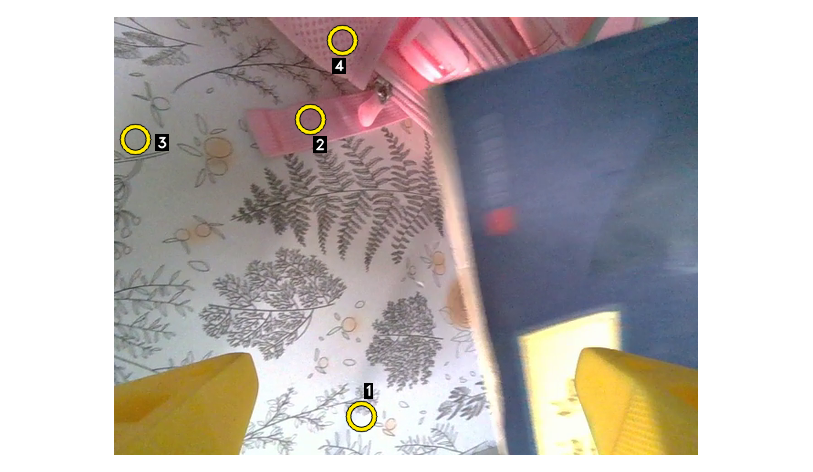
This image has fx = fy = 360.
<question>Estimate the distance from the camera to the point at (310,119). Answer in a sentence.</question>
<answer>From the viewpoint of this photo, the point at (310,119) is 21.2 centimetres away.</answer>
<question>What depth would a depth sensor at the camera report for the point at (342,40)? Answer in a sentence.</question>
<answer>The scene depth at the point at (342,40) is 17.1 centimetres.</answer>
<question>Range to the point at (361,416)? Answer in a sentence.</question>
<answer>The distance from the camera to the point at (361,416) comes out to 21.6 centimetres.</answer>
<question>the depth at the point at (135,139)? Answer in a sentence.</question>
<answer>The range from the camera to the point at (135,139) is 16.2 centimetres.</answer>
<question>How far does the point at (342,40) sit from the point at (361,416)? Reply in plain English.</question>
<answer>Straight-line distance, the point at (361,416) to the point at (342,40): 21.0 centimetres.</answer>
